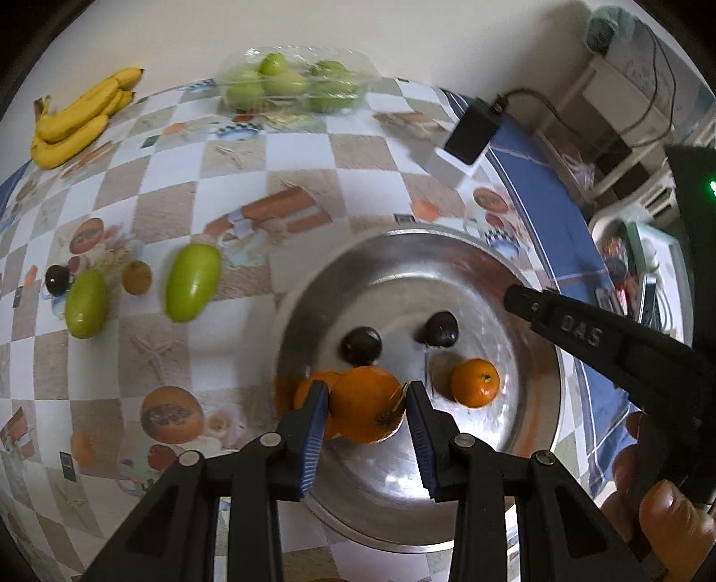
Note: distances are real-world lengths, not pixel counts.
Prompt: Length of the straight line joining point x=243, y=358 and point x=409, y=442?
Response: 4.9 in

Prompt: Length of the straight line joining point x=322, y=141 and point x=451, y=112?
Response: 9.7 in

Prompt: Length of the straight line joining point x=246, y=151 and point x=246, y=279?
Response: 5.5 in

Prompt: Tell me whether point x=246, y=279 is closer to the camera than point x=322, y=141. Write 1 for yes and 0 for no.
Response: 1

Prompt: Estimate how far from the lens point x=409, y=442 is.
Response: 6.6 in

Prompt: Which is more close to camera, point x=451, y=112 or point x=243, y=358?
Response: point x=243, y=358

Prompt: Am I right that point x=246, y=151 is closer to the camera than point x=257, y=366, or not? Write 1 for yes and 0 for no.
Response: 0

